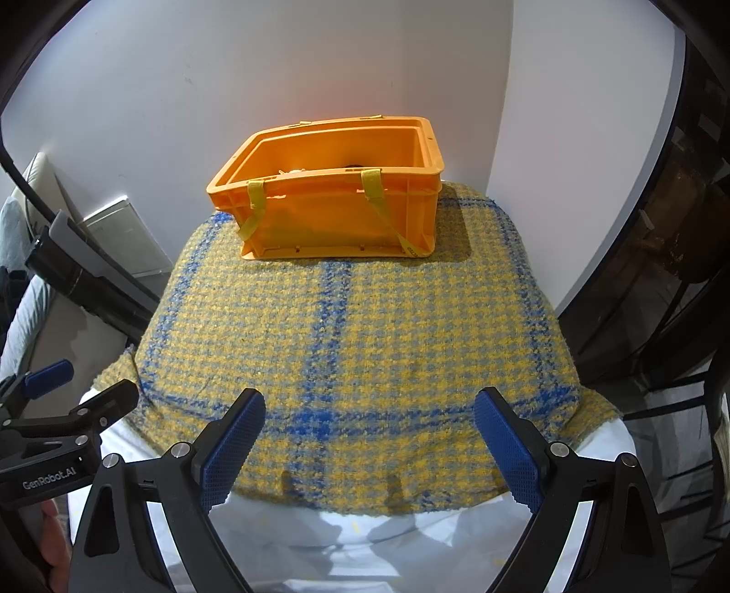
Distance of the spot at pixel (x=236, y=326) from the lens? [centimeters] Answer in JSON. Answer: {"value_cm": 33.8}
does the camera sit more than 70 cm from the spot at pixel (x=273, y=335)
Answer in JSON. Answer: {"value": false}
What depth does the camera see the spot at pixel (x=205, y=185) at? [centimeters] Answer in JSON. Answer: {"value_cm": 54.2}
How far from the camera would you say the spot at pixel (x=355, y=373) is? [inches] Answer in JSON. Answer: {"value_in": 12.0}
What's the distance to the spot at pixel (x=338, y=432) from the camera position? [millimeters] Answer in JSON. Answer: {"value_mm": 266}
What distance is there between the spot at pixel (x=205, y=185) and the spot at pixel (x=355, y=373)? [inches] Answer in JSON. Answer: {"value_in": 22.6}
